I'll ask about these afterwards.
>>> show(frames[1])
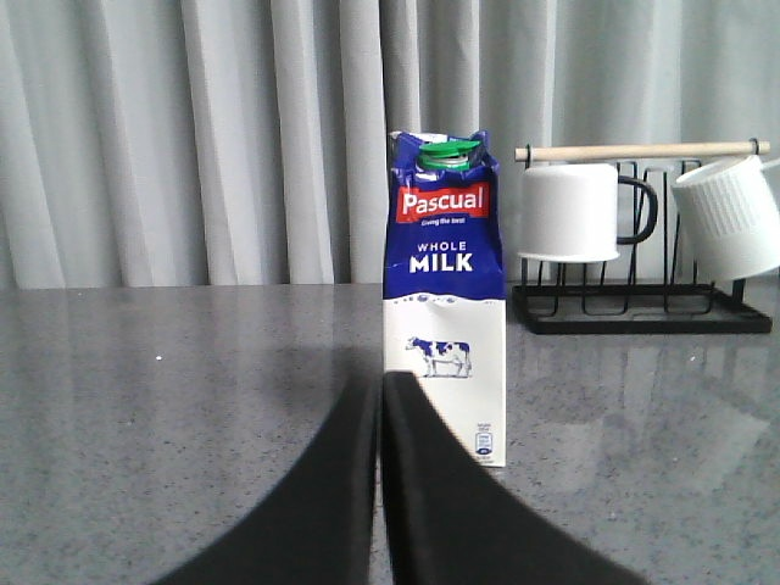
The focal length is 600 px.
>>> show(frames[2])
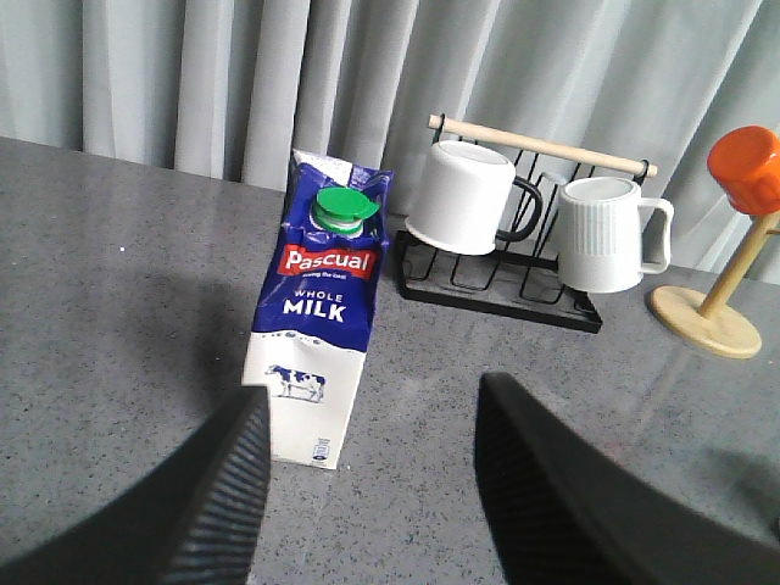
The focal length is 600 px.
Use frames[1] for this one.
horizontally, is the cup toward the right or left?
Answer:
right
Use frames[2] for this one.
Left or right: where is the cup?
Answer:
right
